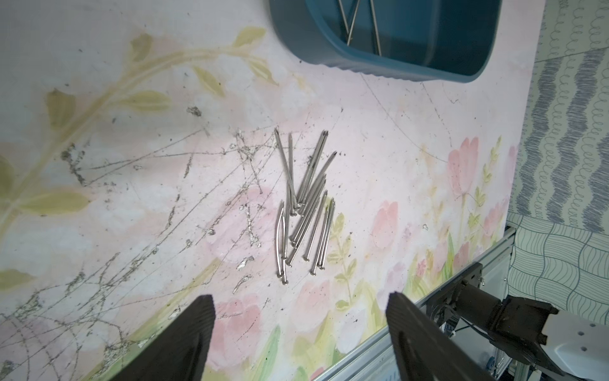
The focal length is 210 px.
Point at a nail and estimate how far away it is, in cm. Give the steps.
Position in the image: (320, 209)
Edges: (305, 260), (325, 191)
Apparent size = √((325 − 305)² + (260 − 191)²) = 72 px
Physical size ≈ 7.5 cm
Depth = focal length × physical size ÷ apparent size = 210 × 7.5 ÷ 72 = 21.9 cm
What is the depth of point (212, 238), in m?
0.183
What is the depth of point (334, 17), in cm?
19.8
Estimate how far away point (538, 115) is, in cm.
51.8
